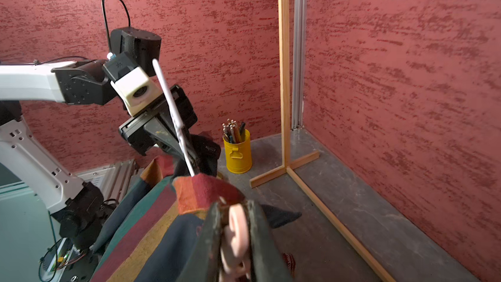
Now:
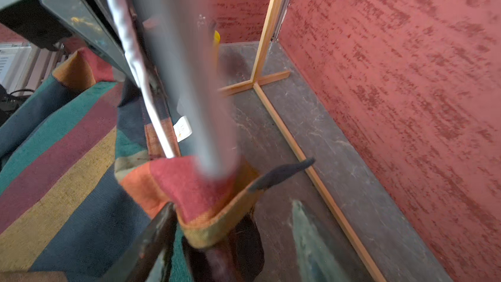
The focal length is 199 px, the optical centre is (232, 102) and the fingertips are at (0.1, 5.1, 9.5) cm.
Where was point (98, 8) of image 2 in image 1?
[167, 125]
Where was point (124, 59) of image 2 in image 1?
[179, 145]
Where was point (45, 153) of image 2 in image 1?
[133, 226]
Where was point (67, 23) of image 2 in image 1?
[153, 135]
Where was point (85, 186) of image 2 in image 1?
[154, 243]
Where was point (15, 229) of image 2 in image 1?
[116, 274]
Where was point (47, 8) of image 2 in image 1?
[146, 130]
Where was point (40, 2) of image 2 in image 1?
[143, 128]
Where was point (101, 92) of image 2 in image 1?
[166, 183]
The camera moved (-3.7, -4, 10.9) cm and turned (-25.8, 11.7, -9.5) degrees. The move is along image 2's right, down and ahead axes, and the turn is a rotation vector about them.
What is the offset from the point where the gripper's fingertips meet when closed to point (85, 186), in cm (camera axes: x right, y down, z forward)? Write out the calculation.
Same point in image 1: (154, 243)
Lens distortion: small, but non-square pixels can throw off triangulation
Estimated depth: about 15.9 cm
Right of the camera: about -11.8 cm
Down from the camera: about 6.3 cm
From the fingertips = (right, down, depth) - fingertips = (-11.8, 6.3, 15.9) - (0.1, 5.1, 9.5) = (-11.9, 1.2, 6.4) cm
Between the fingers? no
